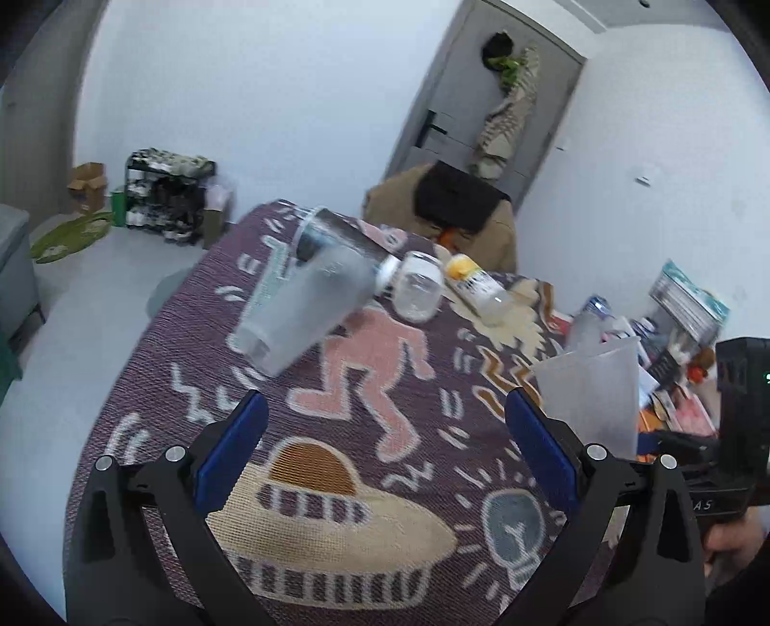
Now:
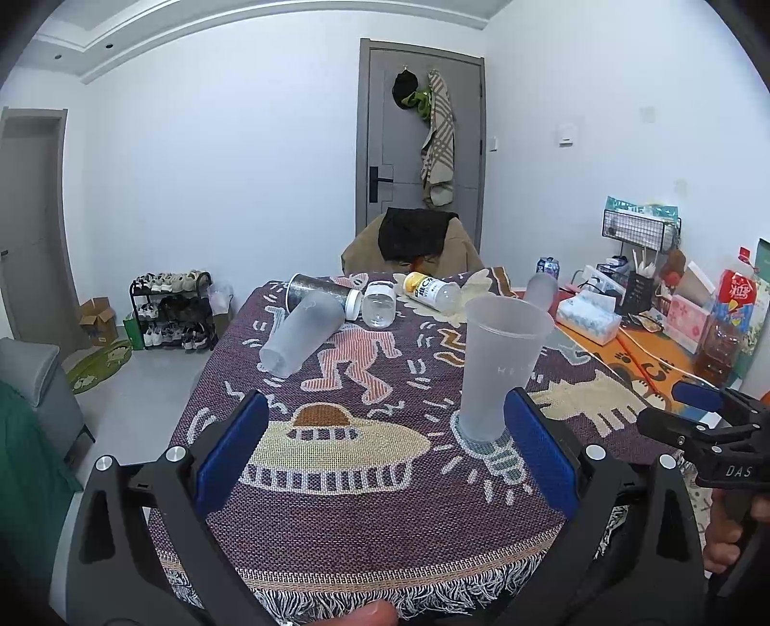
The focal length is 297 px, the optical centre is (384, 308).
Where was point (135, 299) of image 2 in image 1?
[130, 172]
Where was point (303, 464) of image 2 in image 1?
[280, 554]
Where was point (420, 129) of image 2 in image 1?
[495, 94]
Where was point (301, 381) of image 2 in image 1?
[289, 388]
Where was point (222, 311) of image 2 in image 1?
[216, 208]
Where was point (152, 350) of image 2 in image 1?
[132, 230]
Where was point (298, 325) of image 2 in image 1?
[308, 299]
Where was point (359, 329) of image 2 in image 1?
[383, 313]
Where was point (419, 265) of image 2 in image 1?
[450, 234]
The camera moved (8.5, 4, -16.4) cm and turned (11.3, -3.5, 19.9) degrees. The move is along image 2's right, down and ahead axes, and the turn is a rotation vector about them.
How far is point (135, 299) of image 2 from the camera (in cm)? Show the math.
Match in image 1: (130, 172)
Lens distortion: too large to triangulate
Depth ≈ 159.7 cm
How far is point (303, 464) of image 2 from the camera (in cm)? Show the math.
Match in image 1: (280, 554)
Lens distortion: too large to triangulate
Depth ≈ 26.7 cm
